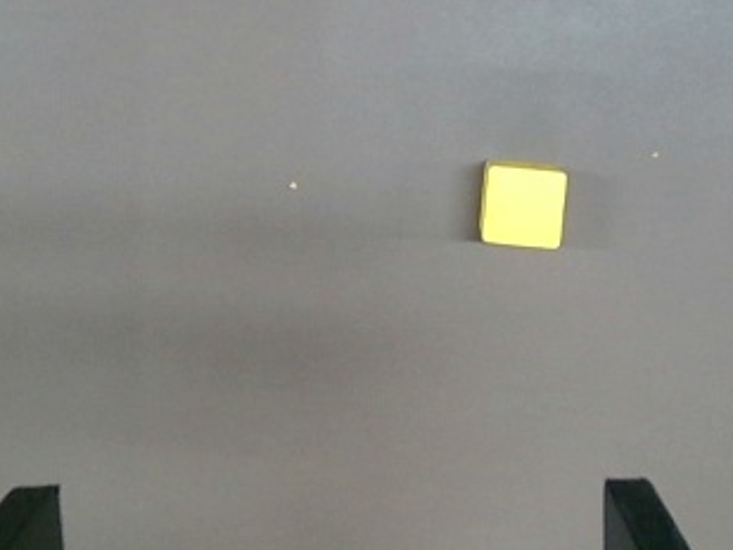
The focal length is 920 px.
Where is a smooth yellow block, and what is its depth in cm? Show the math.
Position in the image: (523, 195)
Edges: (481, 201), (564, 208)
Span in pixels = sqrt((564 - 481)**2 + (208 - 201)**2) = 83 px
Real span ~ 5.2 cm
Depth = focal length * real span / span in pixels = 920 * 5.2 / 83 = 57.6 cm
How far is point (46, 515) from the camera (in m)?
0.15
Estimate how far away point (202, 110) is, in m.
0.64
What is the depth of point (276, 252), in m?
0.65
